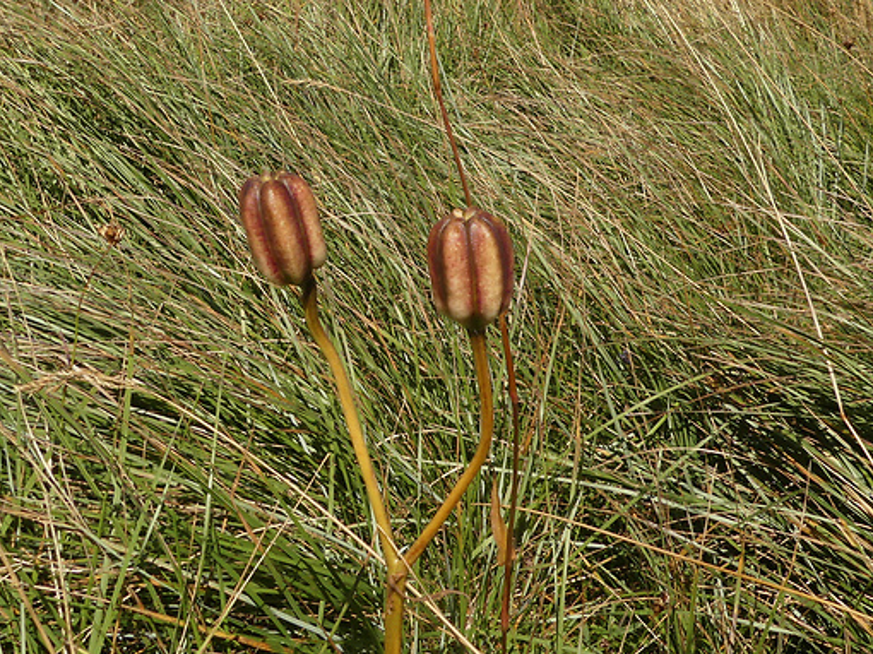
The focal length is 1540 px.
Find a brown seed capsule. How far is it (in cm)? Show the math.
Position in the image: (471, 267)
Endpoints: (466, 209), (476, 331)
Size in pixels = sqrt((476 - 466)^2 + (331 - 209)^2) = 122 px
True size: about 3.2 cm
Depth = focal length * true size / size in pixels = 1540 * 3.2 / 122 = 40.4 cm
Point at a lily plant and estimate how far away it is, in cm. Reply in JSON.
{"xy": [461, 300], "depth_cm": 40.4}
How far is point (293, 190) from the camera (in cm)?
40.7
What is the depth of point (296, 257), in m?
0.413
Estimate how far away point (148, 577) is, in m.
0.584
